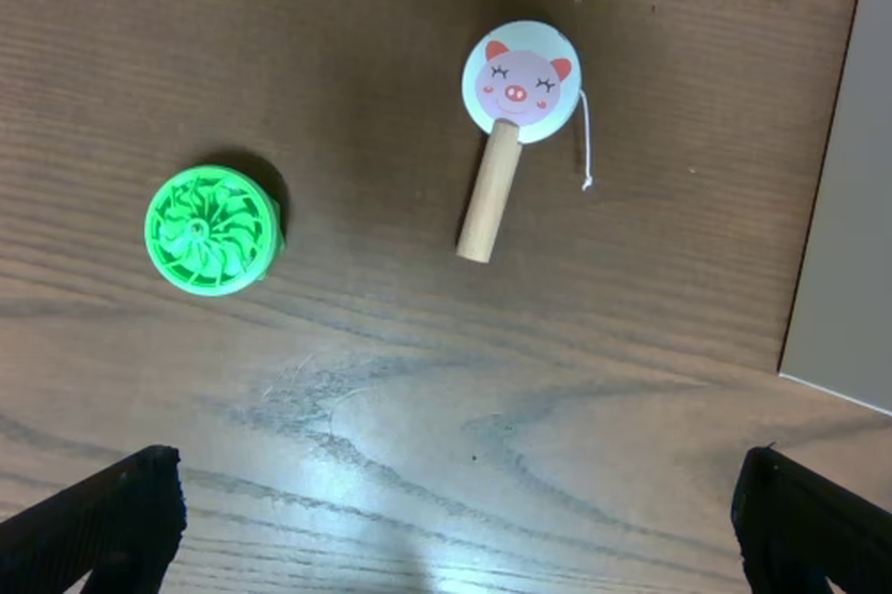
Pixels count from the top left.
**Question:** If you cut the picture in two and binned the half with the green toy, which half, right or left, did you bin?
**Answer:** left

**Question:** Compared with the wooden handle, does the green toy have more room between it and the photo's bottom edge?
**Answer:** no

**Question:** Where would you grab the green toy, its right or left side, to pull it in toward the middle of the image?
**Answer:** right

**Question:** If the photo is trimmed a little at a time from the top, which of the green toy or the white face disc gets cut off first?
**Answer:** the white face disc

